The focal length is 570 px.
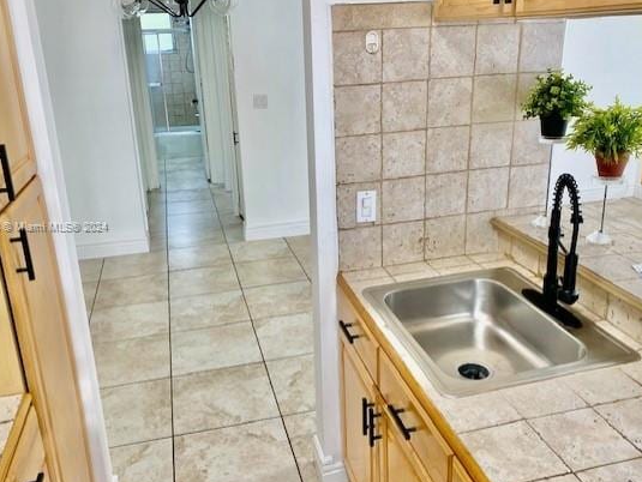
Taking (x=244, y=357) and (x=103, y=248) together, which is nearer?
(x=244, y=357)

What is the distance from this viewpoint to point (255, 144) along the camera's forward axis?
16.2ft

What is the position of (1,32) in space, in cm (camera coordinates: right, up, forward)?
(-84, 55, 150)

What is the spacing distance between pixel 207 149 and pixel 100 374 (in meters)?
4.42

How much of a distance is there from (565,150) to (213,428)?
1973 mm

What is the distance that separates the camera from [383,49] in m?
1.84

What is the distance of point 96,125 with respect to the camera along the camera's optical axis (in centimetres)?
468

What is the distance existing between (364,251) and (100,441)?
46.7 inches

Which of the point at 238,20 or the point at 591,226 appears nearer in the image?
the point at 591,226

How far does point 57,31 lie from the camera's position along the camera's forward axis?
4368 millimetres

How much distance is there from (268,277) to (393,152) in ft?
8.50

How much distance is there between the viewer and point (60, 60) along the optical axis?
4447mm

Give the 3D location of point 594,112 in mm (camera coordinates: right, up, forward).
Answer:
(850, 401, 1765)

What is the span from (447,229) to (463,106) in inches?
17.6

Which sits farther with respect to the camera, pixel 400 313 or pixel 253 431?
pixel 253 431

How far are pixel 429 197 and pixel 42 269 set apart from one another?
1.27 m

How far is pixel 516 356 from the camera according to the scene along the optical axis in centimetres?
179

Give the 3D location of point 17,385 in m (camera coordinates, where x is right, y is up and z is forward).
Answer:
(-0.74, -0.35, 1.41)

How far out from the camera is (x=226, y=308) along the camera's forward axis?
393 cm

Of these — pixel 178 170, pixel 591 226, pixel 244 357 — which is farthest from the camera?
pixel 178 170

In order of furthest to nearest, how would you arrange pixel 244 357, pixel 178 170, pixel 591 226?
pixel 178 170
pixel 244 357
pixel 591 226

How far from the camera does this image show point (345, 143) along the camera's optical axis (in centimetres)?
191

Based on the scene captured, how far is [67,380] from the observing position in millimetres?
1840
